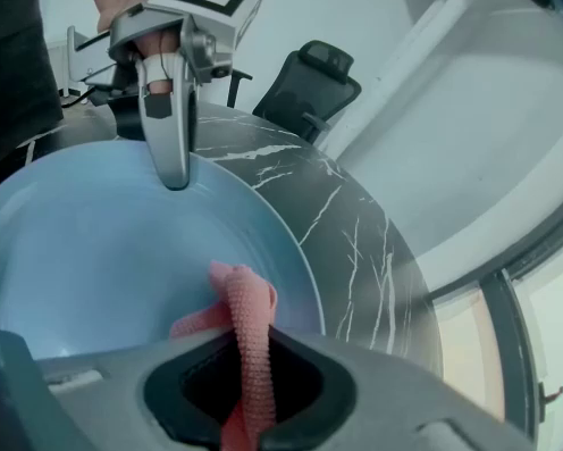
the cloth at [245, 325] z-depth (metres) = 0.079
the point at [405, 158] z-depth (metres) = 0.852
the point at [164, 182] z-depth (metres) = 0.123
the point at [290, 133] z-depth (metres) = 0.454
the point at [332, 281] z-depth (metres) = 0.189
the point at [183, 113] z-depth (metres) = 0.099
